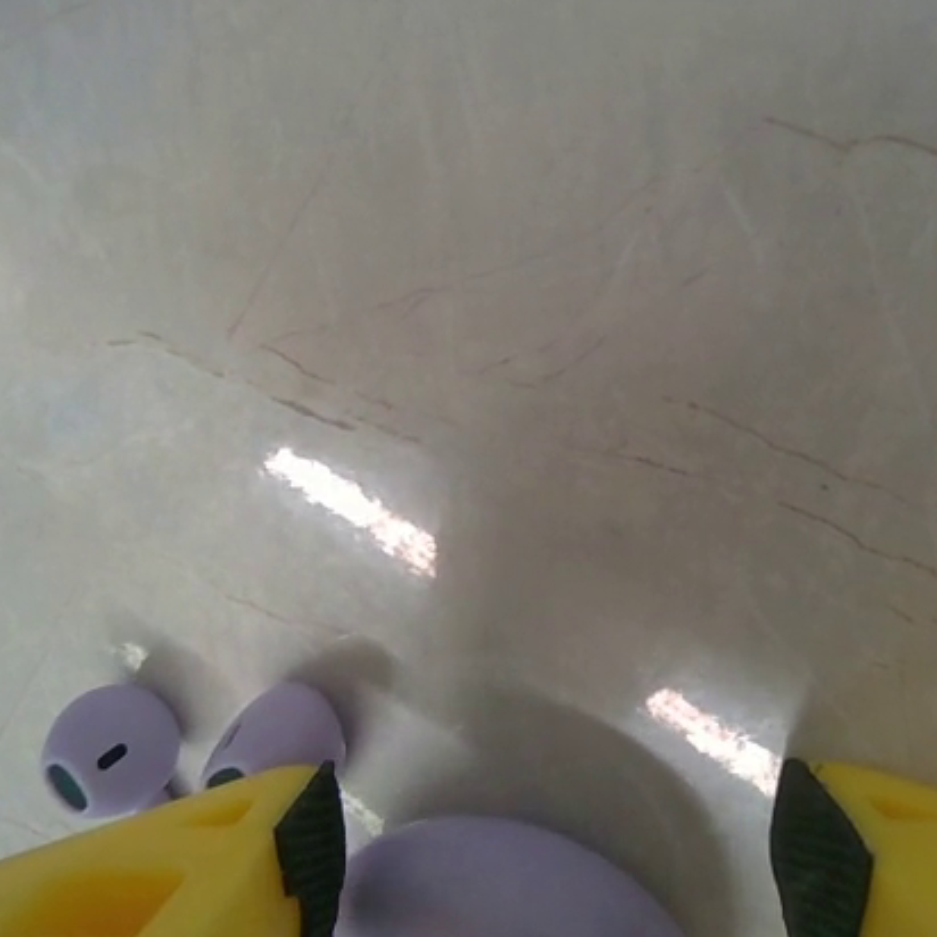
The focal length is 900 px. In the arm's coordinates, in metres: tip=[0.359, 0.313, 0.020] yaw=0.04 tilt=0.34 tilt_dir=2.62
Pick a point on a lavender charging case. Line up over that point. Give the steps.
Lavender charging case: pixel (512, 926)
Where the gripper would land: (577, 768)
Gap right in the image ≈ -0.001 m
Gap up in the image ≈ -0.006 m
Image right, in the arm's axes = (cos(yaw), sin(yaw)) = (cos(0.04), sin(0.04)) = (0.999, 0.040)
Image up, in the arm's axes = (-sin(yaw), cos(yaw)) = (-0.040, 0.999)
Move = gap right × image right + gap up × image up = -0.001 × (0.999, 0.040) + (-0.006) × (-0.040, 0.999) = (-0.001, -0.006) m
Target = tip + move = (0.359, 0.313) + (-0.001, -0.006) = (0.358, 0.307) m
Distance to move = √((-0.001)² + (-0.006)²) = 0.006 m
Lined up before the move (within 0.02 m)? 0.006 < 0.02, so yes
